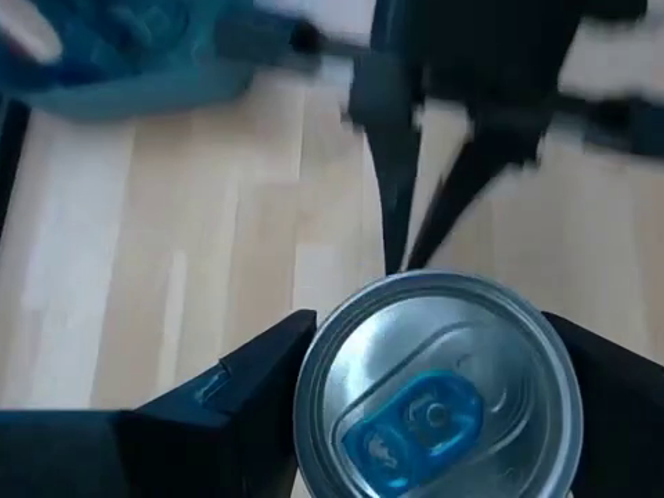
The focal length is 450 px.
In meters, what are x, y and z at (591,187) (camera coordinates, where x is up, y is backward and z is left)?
(0.044, -0.304, -0.184)

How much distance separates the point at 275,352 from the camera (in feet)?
0.265

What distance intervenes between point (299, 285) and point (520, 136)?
0.644ft

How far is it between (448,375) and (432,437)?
0.036ft

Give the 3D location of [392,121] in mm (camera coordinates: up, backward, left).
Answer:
(48, -166, -23)

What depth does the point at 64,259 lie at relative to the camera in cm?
36.1

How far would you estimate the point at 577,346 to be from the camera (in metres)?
0.079

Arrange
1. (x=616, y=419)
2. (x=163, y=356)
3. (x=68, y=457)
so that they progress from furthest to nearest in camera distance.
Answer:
(x=163, y=356) → (x=616, y=419) → (x=68, y=457)

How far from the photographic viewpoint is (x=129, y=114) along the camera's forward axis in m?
0.370

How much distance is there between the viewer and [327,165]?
34.4 centimetres

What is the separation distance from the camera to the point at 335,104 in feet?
1.175

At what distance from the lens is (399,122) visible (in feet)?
0.543

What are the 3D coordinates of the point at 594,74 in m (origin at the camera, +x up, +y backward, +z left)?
(0.134, -0.327, -0.201)

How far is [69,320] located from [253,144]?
0.190 meters

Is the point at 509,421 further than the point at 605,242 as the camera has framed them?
No

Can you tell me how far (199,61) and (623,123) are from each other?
262 mm

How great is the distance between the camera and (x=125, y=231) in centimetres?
35.8

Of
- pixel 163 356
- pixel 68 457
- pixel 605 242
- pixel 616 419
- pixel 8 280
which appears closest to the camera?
pixel 68 457

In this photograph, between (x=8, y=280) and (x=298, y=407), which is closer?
(x=298, y=407)

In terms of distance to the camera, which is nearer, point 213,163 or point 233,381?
point 233,381

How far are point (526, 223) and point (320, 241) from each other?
14.7cm

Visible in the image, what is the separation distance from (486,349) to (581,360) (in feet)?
0.054

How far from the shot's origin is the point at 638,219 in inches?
11.49
